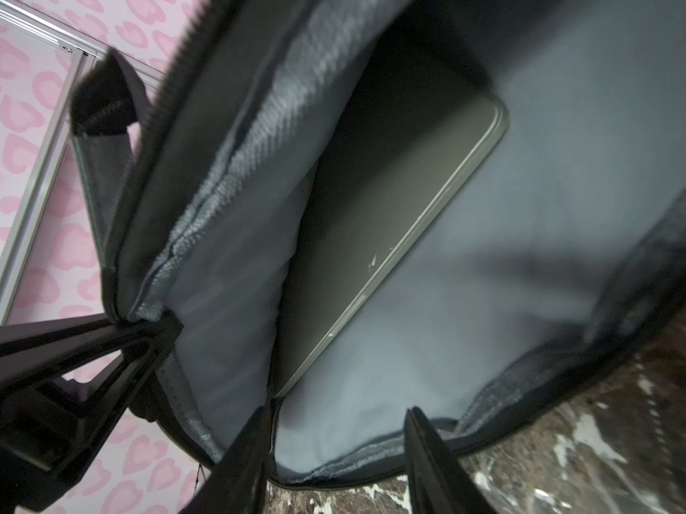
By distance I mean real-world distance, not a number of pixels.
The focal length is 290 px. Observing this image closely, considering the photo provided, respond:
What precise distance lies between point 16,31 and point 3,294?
47.0cm

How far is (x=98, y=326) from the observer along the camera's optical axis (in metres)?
0.14

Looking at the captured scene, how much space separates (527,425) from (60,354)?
217 millimetres

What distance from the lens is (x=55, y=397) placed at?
134 mm

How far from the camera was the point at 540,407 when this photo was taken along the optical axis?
5.46 inches

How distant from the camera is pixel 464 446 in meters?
0.16

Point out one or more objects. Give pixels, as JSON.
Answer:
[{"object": "silver laptop", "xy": [394, 231]}]

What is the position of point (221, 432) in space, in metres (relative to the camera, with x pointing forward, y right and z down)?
(0.215, -0.093, 0.124)

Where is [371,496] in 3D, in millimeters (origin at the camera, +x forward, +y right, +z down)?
(218, 22, 169)

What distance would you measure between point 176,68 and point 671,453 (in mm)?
193

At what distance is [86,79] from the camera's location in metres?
0.09

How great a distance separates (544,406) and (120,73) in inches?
8.21

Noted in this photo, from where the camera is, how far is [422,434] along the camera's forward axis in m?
0.08

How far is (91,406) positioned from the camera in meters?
0.14

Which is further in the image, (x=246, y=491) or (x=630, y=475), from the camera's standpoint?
(x=630, y=475)

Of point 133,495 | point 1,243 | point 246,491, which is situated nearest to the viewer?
point 246,491

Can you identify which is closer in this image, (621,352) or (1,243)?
(621,352)

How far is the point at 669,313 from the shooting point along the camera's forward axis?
11.6 cm
